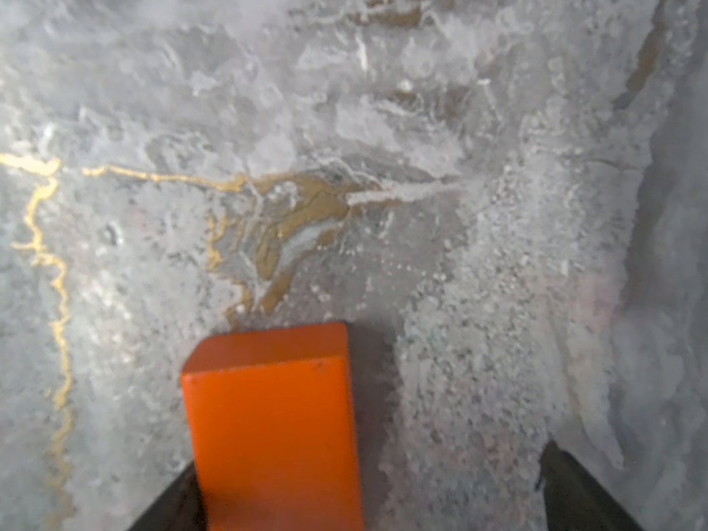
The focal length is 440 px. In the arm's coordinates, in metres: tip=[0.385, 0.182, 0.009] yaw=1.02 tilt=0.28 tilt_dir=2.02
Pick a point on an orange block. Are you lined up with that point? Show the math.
Orange block: pixel (275, 458)
Where the gripper would land: (387, 474)
Error right in the picture ≈ -0.021 m
Error up in the picture ≈ 0.019 m
Picture right, in the arm's axes = (cos(yaw), sin(yaw)) = (cos(1.02), sin(1.02)) = (0.523, 0.852)
Picture up, in the arm's axes = (-sin(yaw), cos(yaw)) = (-0.852, 0.523)
Move = error right × picture right + error up × picture up = -0.021 × (0.523, 0.852) + 0.019 × (-0.852, 0.523) = (-0.027, -0.008) m
Goal = tip + move = (0.385, 0.182) + (-0.027, -0.008) = (0.358, 0.174) m
Length of the move = √((-0.027)² + (-0.008)²) = 0.028 m
Lined up (within 0.02 m)? 0.028 ≥ 0.02, so no
